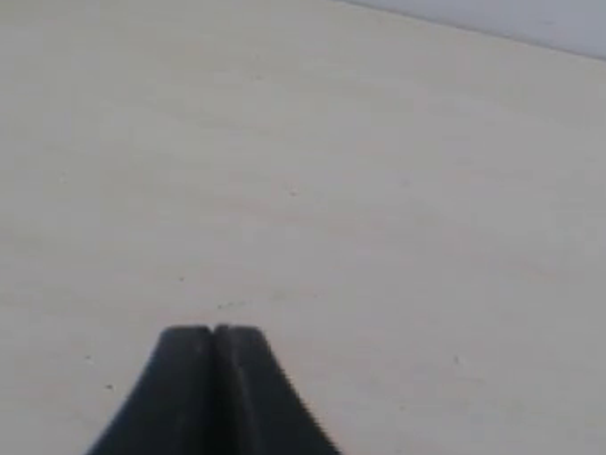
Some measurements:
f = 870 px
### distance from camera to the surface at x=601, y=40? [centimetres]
66.7 centimetres

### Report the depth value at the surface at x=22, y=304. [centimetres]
35.9 centimetres

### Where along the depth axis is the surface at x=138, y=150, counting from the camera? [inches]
18.1 inches

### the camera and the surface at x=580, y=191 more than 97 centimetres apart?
No

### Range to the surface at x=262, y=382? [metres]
0.100 metres

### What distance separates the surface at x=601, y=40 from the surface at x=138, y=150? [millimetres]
382 millimetres

